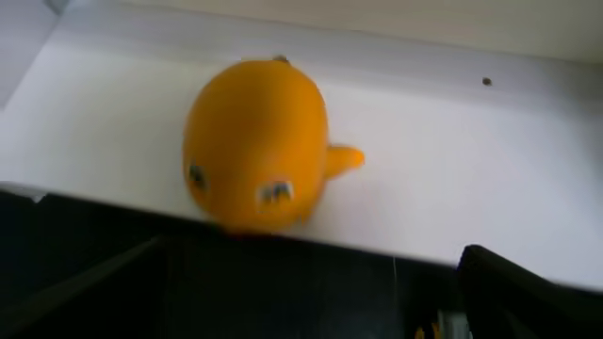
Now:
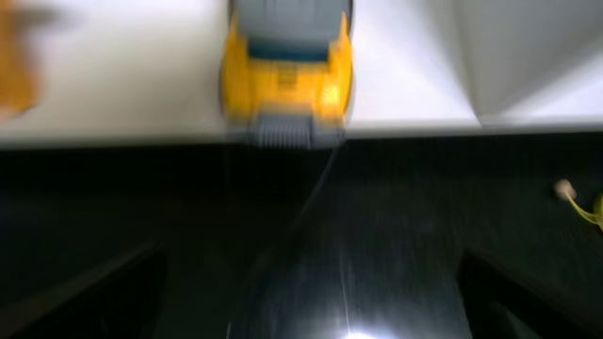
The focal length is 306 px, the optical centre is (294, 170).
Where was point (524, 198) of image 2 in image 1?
out of view
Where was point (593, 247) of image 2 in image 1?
out of view
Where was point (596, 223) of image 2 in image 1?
out of view
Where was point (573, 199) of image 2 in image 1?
out of view
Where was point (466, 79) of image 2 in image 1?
out of view
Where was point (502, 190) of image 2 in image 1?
out of view
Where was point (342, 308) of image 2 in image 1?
out of view
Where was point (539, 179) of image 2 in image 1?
out of view
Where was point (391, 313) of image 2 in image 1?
out of view
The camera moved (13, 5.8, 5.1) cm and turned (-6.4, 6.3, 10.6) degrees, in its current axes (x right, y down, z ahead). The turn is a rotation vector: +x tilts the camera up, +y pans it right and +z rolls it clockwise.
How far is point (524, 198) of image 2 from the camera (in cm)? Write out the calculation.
Same point in image 1: out of view, so can't triangulate
Depth by eye ≈ 26.6 cm
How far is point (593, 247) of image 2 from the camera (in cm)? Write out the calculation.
Same point in image 1: out of view, so can't triangulate
Depth by eye ≈ 25.6 cm
